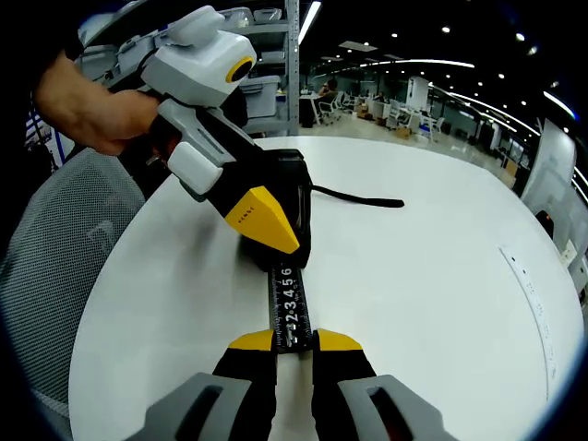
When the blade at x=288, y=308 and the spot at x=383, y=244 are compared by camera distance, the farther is the spot at x=383, y=244.
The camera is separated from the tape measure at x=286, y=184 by 13.4 cm.
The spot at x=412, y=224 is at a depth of 21.8 cm.
